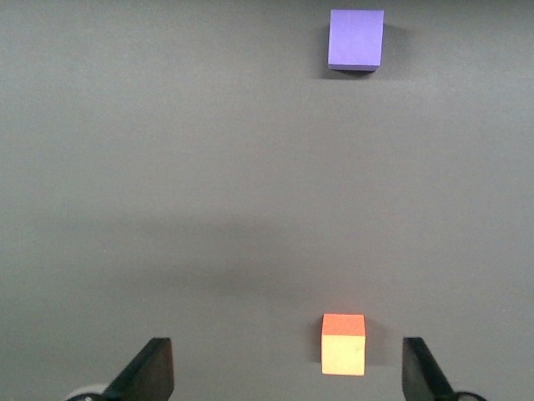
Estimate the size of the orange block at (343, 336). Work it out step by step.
True size ≈ 8.6 cm
Edge pixels: (343, 314), (343, 375)
Size in pixels = 375 − 314 = 61 px
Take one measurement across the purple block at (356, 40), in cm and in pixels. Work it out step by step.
True size ≈ 6.2 cm
Edge pixels: (328, 39), (382, 41)
Size in pixels = √((382 − 328)² + (41 − 39)²) = 54 px
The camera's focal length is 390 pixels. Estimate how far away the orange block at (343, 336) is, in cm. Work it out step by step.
Depth = focal length × true size ÷ size in pixels = 390 × 8.6 ÷ 61 = 55.0 cm
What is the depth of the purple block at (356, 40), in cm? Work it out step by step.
Depth = focal length × true size ÷ size in pixels = 390 × 6.2 ÷ 54 = 44.8 cm
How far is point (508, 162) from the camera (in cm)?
52.4
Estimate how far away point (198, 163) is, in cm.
56.7
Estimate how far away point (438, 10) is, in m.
0.491
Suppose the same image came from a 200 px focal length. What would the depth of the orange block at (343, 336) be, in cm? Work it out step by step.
Depth = focal length × true size ÷ size in pixels = 200 × 8.6 ÷ 61 = 28.2 cm
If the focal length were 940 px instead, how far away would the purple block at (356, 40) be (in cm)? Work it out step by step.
Depth = focal length × true size ÷ size in pixels = 940 × 6.2 ÷ 54 = 107.9 cm
